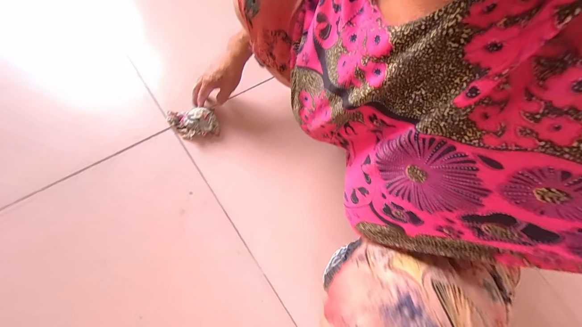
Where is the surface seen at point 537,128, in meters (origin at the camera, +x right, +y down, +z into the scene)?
(0.118, -0.017, 0.120)

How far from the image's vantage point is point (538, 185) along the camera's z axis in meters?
0.136

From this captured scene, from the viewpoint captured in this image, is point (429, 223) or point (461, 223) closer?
point (461, 223)

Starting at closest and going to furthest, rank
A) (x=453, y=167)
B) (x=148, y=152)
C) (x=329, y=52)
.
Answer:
(x=453, y=167)
(x=329, y=52)
(x=148, y=152)

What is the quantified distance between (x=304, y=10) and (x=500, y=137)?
239 mm

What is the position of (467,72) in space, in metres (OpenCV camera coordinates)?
(0.095, -0.049, 0.135)

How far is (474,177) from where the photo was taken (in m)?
0.160

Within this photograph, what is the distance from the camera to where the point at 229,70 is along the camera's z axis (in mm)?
520

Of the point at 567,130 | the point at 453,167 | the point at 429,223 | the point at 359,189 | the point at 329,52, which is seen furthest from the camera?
the point at 359,189

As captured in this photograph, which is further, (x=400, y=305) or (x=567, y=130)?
(x=400, y=305)

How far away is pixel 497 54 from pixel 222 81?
0.501 m

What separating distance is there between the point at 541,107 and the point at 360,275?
0.205m

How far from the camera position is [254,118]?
79.5 cm

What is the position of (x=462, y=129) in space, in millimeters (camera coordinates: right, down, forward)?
(103, -20, 150)

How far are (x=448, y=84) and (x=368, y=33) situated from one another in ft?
0.227

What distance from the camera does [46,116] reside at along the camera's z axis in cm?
53.8

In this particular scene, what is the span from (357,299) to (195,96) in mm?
529

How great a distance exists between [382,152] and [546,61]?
0.396 feet

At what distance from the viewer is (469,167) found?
15.8cm

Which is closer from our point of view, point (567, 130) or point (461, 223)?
point (567, 130)

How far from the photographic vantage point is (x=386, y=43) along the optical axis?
16.5 centimetres

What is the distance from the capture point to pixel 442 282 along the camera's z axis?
0.241 m

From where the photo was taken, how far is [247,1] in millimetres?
286
